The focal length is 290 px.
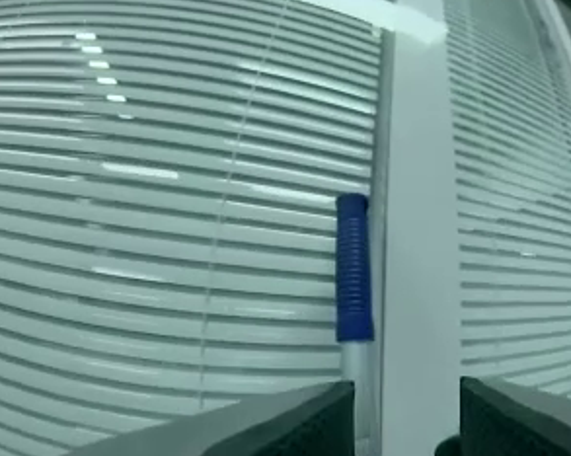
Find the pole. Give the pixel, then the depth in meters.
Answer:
(353,273), 0.237 meters

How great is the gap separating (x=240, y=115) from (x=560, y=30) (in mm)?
869

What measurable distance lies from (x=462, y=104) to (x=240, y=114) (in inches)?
12.49

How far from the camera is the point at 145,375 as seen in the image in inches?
10.41

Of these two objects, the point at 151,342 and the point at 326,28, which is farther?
the point at 326,28

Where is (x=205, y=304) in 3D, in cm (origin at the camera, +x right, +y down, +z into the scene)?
(-7.6, 7.0, 28.4)

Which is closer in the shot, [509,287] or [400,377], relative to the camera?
[400,377]

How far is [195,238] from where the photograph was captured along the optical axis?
0.30 meters

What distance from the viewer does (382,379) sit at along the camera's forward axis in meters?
0.26

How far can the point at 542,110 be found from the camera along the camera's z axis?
1.280ft

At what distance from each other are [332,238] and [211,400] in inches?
7.62

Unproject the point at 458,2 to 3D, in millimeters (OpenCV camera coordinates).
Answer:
(310, -480, 446)

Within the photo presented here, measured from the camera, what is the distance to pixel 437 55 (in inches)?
14.76

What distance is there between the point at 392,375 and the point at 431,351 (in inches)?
1.97

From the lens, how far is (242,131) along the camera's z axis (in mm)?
335

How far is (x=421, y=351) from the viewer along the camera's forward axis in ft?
0.87

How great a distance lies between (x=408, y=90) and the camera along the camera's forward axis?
1.162 ft

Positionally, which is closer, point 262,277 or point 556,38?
point 262,277
